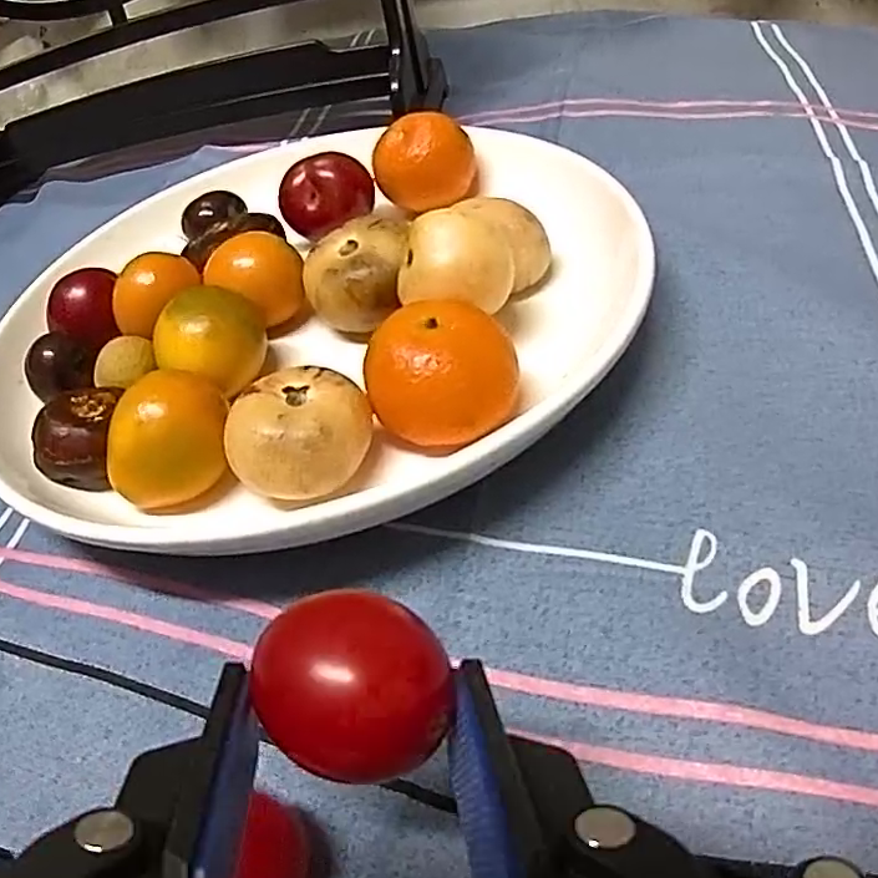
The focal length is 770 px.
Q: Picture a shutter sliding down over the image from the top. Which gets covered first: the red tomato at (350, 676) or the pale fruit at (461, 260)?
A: the pale fruit
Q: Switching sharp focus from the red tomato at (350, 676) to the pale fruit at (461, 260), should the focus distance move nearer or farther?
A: farther
